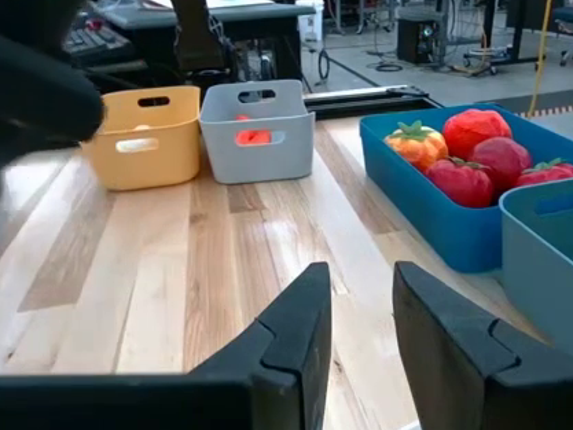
I'd like the distance from the camera to the point at 116,161. In millimeters, please.
About 533 mm.
Roughly how much farther back than the point at 399,401 is the point at 537,225? In millimeters, please.
About 72 mm.
Is the point at 37,13 out past 310 mm from the camera?
No.
Is it the case that the point at 291,58 lies farther from the camera than the point at 561,129?
No.
